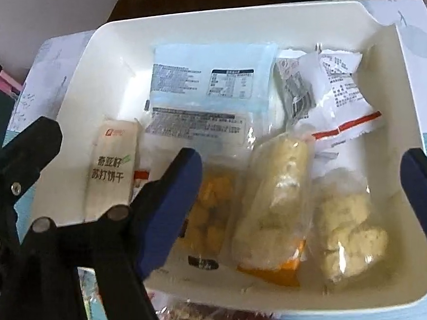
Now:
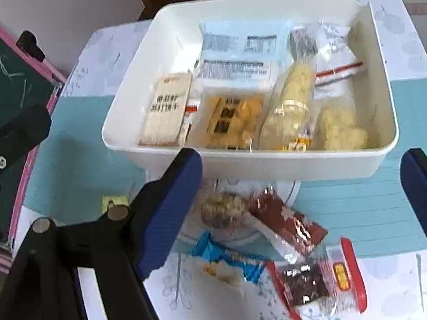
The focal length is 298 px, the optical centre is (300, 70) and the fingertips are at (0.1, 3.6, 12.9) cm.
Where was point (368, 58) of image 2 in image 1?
[391, 110]
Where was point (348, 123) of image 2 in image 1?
[360, 221]
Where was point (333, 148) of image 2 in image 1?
[337, 268]
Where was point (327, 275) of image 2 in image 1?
out of view
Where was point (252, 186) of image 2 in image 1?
[225, 306]
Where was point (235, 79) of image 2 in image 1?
[196, 139]
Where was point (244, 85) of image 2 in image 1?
[208, 150]
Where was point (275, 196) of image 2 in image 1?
[258, 312]
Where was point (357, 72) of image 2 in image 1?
[371, 128]
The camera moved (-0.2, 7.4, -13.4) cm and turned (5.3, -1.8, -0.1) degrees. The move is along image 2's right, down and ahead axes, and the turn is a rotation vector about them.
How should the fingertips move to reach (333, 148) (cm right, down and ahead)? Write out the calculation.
In image 1: (337, 268)
Lens distortion: too large to triangulate
Depth by eye ~ 29.3 cm
Right of the camera = (x - centre x) * depth / focal length = (333 - 300) * 29.3 / 298 = 3.2 cm
Down from the camera = (y - centre y) * depth / focal length = (148 - 70) * 29.3 / 298 = 7.7 cm
From the fingertips = (right, down, depth) - fingertips = (3.2, 7.7, 29.3) - (0.1, 3.6, 12.9) = (3.1, 4.1, 16.4) cm
Between the fingers? no
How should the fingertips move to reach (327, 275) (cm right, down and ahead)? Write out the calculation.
In image 1: out of view, so can't triangulate
Depth by eye ~ 23.0 cm
Right of the camera ~ 2.5 cm
Down from the camera ~ 19.2 cm
From the fingertips = (right, down, depth) - fingertips = (2.5, 19.2, 23.0) - (0.1, 3.6, 12.9) = (2.4, 15.6, 10.1) cm
Between the fingers? no
